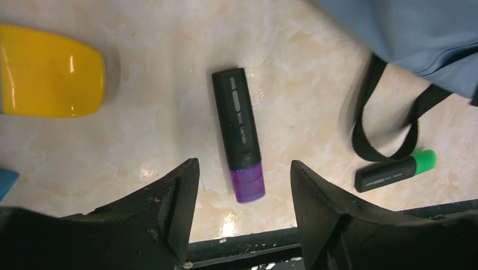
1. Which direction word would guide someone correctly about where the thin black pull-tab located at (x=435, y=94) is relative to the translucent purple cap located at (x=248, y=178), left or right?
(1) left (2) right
(2)
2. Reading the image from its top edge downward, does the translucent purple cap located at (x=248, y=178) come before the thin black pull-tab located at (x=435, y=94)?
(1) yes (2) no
(2)
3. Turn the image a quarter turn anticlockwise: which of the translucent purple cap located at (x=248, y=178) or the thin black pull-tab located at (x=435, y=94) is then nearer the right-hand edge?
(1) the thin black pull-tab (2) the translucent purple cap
(2)
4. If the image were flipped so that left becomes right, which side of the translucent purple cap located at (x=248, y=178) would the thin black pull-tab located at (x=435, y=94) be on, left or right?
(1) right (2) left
(2)
